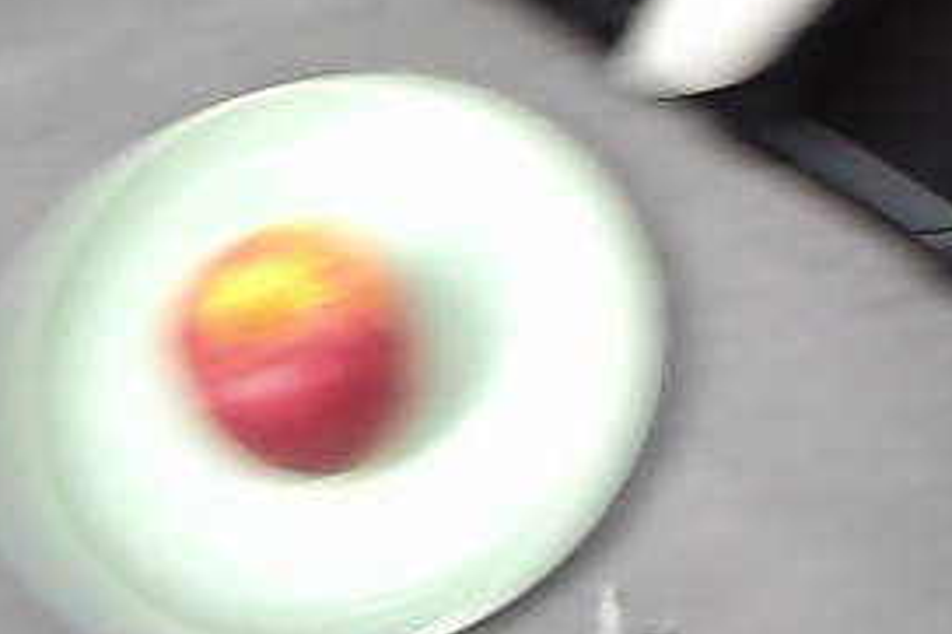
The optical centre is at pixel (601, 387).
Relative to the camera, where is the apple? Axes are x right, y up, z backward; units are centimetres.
(-8.5, 1.2, -44.3)
